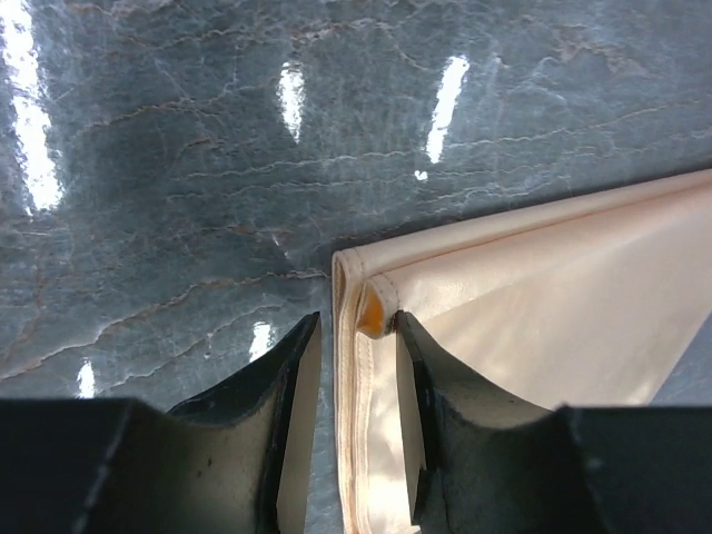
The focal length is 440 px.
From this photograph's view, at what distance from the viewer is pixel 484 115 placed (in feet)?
0.46

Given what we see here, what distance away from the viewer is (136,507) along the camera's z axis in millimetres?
35

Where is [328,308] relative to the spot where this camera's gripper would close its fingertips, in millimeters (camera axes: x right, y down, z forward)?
(-11, -4, 11)

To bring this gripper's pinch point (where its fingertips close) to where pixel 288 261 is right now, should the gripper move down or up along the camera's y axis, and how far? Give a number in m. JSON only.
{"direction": "up", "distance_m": 0.021}

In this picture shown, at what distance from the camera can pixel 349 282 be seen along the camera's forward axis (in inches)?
5.83

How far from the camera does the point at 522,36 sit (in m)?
0.13

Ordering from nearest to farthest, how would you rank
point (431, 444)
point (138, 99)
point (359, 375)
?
1. point (431, 444)
2. point (138, 99)
3. point (359, 375)

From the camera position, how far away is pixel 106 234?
0.11m

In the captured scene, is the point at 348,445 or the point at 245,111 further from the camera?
the point at 348,445

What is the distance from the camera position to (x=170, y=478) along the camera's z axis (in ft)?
0.13

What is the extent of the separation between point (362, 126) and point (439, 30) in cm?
3.3

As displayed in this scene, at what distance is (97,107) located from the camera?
0.10 meters

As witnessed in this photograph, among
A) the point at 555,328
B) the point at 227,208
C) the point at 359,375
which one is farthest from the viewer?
the point at 555,328

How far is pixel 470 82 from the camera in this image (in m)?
0.13

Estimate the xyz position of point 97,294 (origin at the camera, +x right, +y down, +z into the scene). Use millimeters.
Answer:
(-75, 7, 122)

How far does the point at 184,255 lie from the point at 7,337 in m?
0.05

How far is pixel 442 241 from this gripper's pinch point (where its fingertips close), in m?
0.04

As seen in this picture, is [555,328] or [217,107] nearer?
[217,107]

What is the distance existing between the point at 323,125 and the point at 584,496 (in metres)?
0.11

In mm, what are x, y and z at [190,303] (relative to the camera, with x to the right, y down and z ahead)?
(-53, 11, 135)

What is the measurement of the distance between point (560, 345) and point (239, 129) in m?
0.21

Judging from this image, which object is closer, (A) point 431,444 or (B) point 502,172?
(A) point 431,444

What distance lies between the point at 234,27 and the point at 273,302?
0.271 ft

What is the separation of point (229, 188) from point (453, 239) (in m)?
0.08

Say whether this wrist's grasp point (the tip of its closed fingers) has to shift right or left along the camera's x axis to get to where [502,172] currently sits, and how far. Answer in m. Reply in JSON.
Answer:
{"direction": "right", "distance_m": 0.052}

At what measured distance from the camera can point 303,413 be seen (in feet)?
0.33

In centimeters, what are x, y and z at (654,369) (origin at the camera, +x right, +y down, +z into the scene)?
(22.2, 7.7, 32.7)
